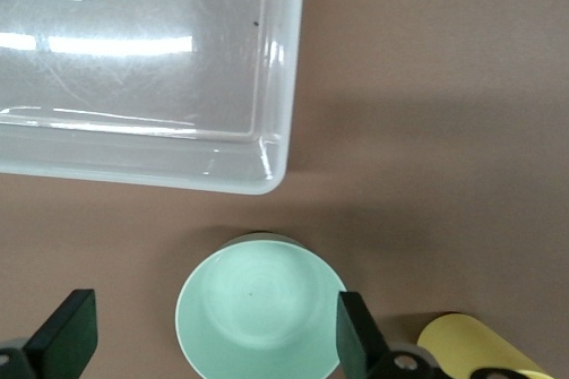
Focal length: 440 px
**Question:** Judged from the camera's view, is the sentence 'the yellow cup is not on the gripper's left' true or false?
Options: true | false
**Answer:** true

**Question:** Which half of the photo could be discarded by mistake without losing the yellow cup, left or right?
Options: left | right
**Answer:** left

